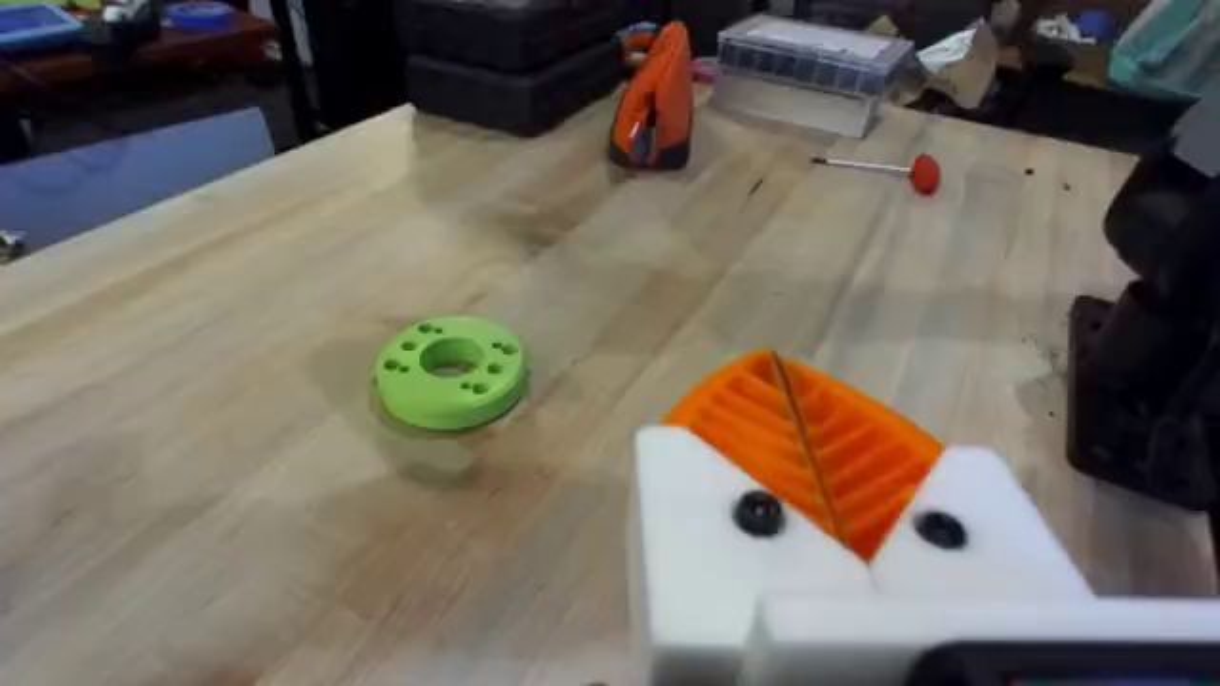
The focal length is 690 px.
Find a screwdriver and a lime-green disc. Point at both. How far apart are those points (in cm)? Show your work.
Screwdriver: pixel (921, 172), depth ≈ 68.1 cm
Lime-green disc: pixel (450, 363), depth ≈ 43.6 cm
Gap across the image ≈ 44.7 cm
Depth gap = 68.1 − 43.6 = 24.5 cm
Distance = √(gap across the image² + depth gap²) = √(44.7² + 24.5²) = 51.0 cm
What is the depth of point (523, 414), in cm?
41.1
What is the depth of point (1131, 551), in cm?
35.4
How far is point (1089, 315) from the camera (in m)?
0.501
